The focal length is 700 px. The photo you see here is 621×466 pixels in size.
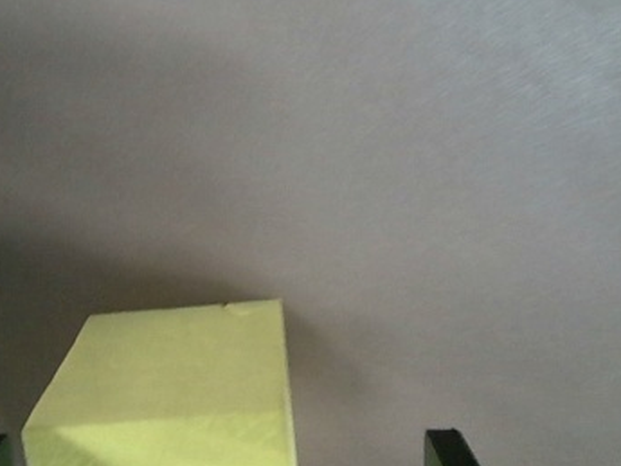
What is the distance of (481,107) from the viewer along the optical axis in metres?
0.201

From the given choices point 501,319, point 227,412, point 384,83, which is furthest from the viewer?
point 501,319

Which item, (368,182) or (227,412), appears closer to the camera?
(227,412)

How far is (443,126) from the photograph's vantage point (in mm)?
202

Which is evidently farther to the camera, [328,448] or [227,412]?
[328,448]

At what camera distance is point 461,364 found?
0.222 metres

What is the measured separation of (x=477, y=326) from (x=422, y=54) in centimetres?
8.4

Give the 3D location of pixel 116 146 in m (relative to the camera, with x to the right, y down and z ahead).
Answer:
(-0.056, -0.025, 0.197)

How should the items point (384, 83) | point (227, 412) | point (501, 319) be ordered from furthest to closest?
1. point (501, 319)
2. point (384, 83)
3. point (227, 412)

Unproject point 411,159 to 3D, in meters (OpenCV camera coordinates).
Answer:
(0.029, -0.022, 0.204)

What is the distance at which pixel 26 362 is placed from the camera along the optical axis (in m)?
0.212

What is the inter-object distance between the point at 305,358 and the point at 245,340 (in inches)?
1.41

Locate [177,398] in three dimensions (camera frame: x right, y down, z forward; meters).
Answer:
(-0.031, 0.038, 0.161)

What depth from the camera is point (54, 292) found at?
8.15 inches

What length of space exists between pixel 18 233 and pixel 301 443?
109 millimetres

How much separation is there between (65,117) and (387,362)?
0.398 feet

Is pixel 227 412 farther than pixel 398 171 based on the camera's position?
No

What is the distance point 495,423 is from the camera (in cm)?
22.8

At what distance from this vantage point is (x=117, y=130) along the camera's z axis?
19.6 centimetres

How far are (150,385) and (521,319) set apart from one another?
11.5cm

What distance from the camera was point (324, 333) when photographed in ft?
0.709

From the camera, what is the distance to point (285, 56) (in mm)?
193

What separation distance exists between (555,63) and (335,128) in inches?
2.55
